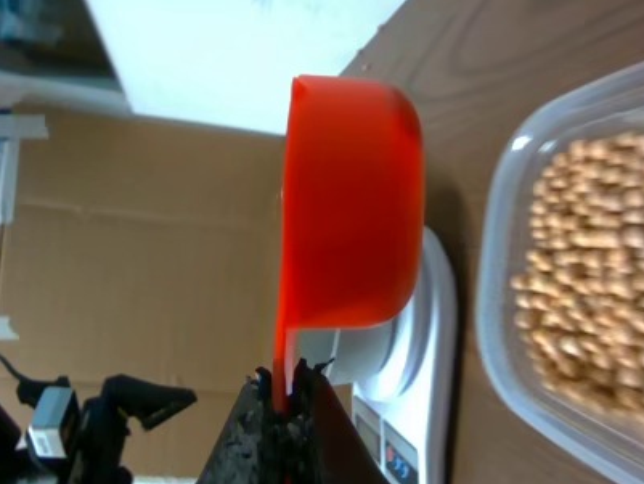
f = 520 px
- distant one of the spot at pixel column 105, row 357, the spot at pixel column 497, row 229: spot at pixel column 105, row 357
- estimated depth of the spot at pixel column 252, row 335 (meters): 1.202
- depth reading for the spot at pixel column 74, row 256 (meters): 1.121
